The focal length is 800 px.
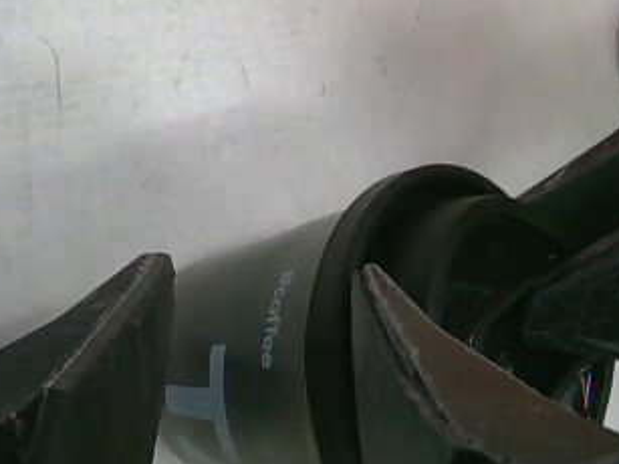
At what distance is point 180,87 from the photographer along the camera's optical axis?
0.249 m

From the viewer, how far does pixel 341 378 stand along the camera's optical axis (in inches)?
5.81

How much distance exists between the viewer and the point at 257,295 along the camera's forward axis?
17.4 centimetres

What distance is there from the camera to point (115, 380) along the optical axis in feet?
0.349

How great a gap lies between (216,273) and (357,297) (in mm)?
83

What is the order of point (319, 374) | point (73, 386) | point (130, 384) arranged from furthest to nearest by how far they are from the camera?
point (319, 374) > point (130, 384) > point (73, 386)

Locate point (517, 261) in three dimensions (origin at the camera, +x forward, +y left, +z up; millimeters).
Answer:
(173, -45, -6)

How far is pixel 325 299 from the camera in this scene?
0.494ft

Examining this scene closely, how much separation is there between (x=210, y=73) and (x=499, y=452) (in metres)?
0.209

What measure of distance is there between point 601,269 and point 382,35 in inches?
6.84

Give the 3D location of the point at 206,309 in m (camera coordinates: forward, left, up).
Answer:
(0.196, 0.025, -0.019)

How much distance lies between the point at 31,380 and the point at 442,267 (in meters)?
0.086

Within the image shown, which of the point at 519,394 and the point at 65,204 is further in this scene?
the point at 65,204

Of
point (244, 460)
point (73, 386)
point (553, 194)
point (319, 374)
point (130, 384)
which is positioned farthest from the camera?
point (553, 194)

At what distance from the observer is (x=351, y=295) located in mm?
148

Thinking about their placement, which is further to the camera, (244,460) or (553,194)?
(553,194)

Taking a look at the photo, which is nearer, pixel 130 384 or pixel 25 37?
pixel 130 384

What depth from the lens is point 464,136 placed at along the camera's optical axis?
34.5cm

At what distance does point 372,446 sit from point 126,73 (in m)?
0.157

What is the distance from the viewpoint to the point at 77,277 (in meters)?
0.219

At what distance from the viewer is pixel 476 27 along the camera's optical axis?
0.361 m

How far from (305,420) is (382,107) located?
7.19 inches

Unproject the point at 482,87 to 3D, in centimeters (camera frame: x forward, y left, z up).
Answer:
(35.8, -7.8, 6.5)
